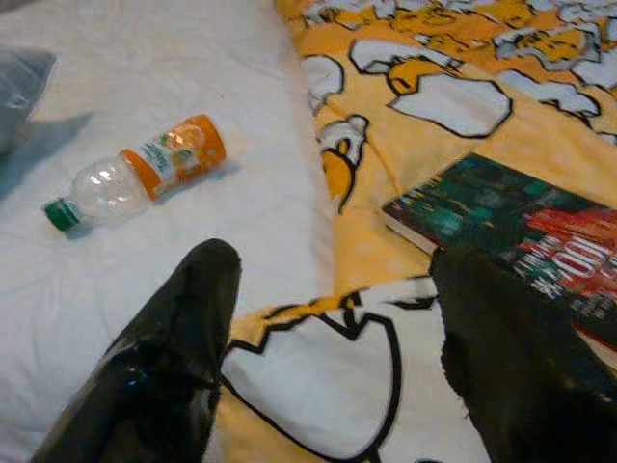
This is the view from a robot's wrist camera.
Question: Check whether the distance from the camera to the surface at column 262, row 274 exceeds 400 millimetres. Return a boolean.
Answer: False

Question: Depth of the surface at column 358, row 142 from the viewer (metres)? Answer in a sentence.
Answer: The surface at column 358, row 142 appears at a camera distance of 0.390 metres.

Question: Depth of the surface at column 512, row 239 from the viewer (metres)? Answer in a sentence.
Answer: The surface at column 512, row 239 is at a depth of 0.291 metres.

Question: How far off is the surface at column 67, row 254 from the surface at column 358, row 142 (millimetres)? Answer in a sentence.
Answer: The real-world distance between the surface at column 358, row 142 and the surface at column 67, row 254 is approximately 296 millimetres.

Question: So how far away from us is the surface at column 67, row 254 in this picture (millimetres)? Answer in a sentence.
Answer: From the viewpoint of this photo, the surface at column 67, row 254 is 371 millimetres away.

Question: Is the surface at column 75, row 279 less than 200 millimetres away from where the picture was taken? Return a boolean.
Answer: False

